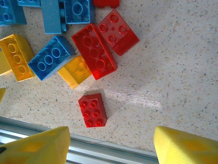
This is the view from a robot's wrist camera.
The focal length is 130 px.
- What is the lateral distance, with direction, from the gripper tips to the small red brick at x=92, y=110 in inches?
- Close to 1.1 in to the left.
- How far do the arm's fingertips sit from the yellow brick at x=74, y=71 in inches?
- My estimate: 4.2 in.
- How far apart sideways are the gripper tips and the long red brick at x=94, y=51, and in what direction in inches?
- 0.8 in to the left, roughly.
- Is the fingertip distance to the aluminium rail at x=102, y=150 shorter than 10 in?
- yes
